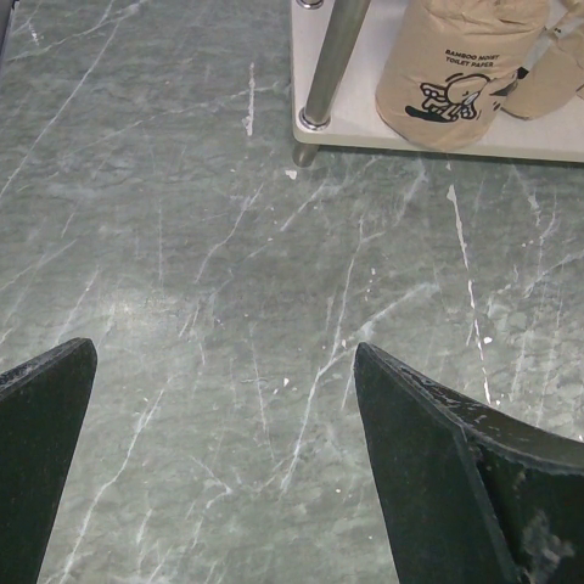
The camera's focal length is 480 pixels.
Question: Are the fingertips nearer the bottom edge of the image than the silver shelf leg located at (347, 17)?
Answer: Yes.

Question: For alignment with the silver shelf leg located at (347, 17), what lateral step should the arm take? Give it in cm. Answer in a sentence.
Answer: Measured left/right from the fingertips, the silver shelf leg located at (347, 17) sits 7.2 centimetres right.

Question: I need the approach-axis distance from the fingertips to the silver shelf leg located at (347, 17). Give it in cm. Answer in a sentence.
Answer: For the fingertips to be even with the silver shelf leg located at (347, 17), the arm must advance 29.8 centimetres.

